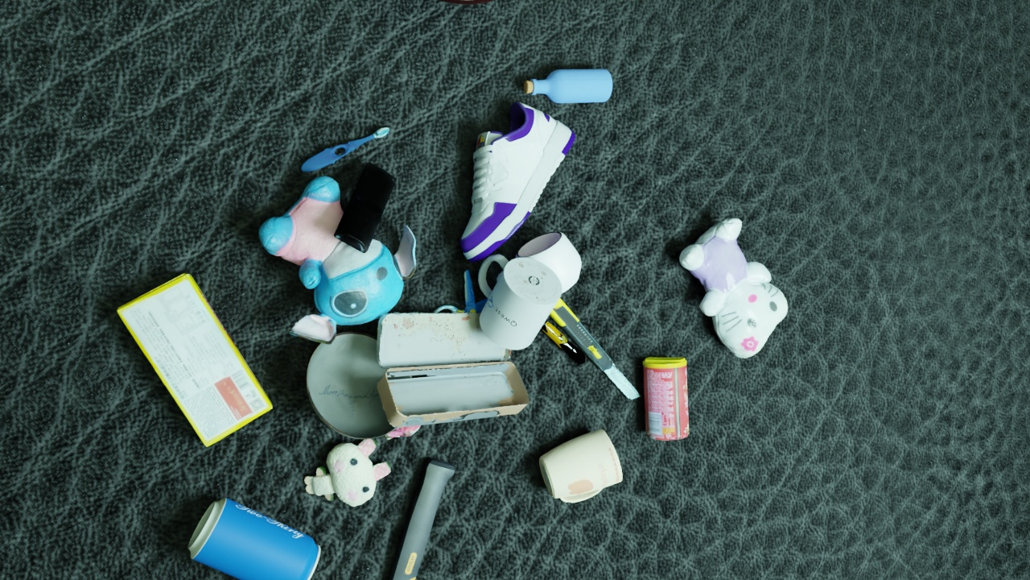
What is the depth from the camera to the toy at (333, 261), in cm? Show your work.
Edge pixels: (291, 328), (416, 266)
Real size parallel to the image plane ≈ 17.9 cm
Apparent size = sqrt((416 - 291)^2 + (328 - 266)^2) = 140 px
Focal length ≈ 740 px
Depth = focal length * real size / apparent size = 740 * 17.9 / 140 = 94.6 cm
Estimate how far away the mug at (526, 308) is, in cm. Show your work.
Edge pixels: (521, 257), (521, 350)
Real size parallel to the image plane ≈ 12.6 cm
Apparent size = 350 - 257 = 93 px
Depth = focal length * real size / apparent size = 740 * 12.6 / 93 = 100.3 cm
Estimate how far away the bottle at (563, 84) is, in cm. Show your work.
Edge pixels: (524, 88), (613, 85)
Real size parallel to the image plane ≈ 13.1 cm
Apparent size = sqrt((613 - 524)^2 + (88 - 85)^2) = 89 px
Depth = focal length * real size / apparent size = 740 * 13.1 / 89 = 108.9 cm
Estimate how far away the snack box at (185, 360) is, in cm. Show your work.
Edge pixels: (151, 290), (238, 429)
Real size parallel to the image plane ≈ 20.5 cm
Apparent size = sqrt((238 - 151)^2 + (429 - 290)^2) = 164 px
Depth = focal length * real size / apparent size = 740 * 20.5 / 164 = 92.5 cm
